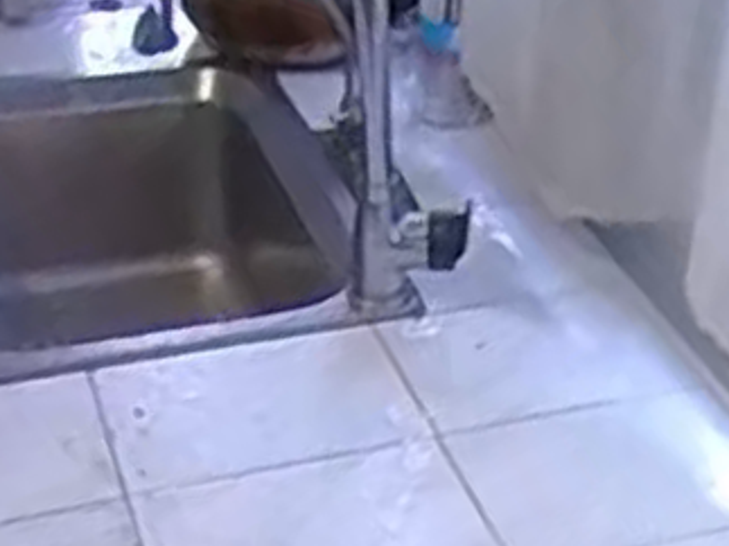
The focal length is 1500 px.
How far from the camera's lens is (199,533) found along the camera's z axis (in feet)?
3.190

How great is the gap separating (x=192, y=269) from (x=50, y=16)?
29.7cm

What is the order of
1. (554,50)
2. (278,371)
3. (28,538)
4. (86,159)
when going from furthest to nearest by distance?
(86,159) → (554,50) → (278,371) → (28,538)

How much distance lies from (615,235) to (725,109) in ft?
0.693

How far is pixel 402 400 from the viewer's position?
110.5 cm

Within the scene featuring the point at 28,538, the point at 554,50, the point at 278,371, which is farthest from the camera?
the point at 554,50

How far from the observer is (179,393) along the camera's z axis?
1.096 meters

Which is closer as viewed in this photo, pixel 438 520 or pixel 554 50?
pixel 438 520

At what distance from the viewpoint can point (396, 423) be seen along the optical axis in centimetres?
108.0

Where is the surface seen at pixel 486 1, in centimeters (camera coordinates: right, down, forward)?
(10.7, -23.8, 131.5)

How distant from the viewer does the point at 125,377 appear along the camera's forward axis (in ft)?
3.628

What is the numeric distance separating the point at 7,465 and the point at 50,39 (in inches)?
26.46

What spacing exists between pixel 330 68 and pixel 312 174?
10.5cm

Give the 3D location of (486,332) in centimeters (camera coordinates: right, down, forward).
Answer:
(9.4, 4.6, 115.9)

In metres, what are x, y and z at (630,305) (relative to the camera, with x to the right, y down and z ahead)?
(0.214, 0.026, 1.201)

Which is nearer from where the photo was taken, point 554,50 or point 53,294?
point 554,50

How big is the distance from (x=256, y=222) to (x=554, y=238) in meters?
0.368

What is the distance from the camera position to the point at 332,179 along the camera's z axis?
147.6 centimetres

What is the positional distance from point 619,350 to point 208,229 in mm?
512

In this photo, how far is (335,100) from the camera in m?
1.513

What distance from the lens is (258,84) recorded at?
1506 millimetres

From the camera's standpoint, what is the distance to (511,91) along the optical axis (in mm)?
1328

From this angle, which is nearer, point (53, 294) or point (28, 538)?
point (28, 538)
